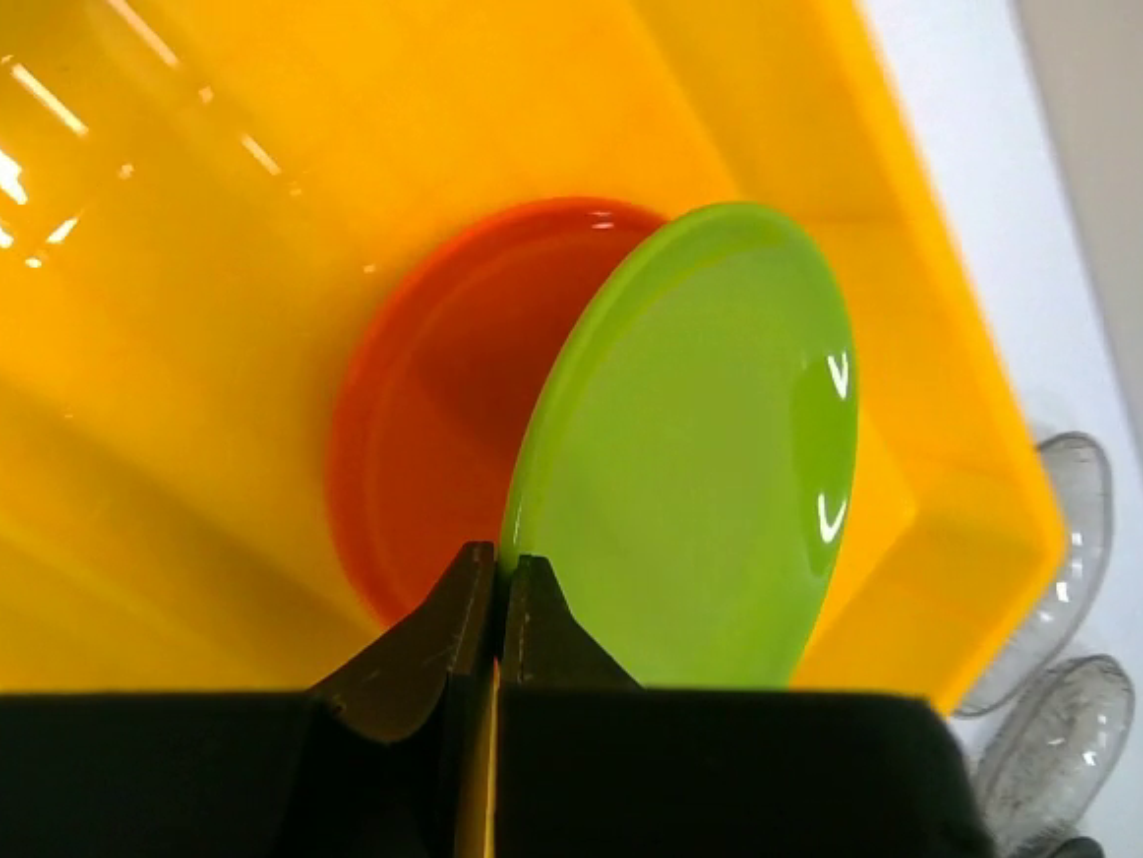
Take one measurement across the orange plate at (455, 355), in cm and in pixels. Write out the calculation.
Real size ≈ 12.0 cm
Edges: (354, 579), (555, 200)
Size in the image = √((555 − 354)² + (579 − 200)²) = 429 px
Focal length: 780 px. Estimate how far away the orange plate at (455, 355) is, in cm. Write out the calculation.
Distance from the camera = focal length × real size ÷ size in the image = 780 × 12.0 ÷ 429 = 21.8 cm
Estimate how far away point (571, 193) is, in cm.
23.0
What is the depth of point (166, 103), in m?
0.176
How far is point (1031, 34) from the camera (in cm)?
30.1
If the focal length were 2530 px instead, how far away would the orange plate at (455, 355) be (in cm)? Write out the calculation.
Distance from the camera = focal length × real size ÷ size in the image = 2530 × 12.0 ÷ 429 = 70.8 cm
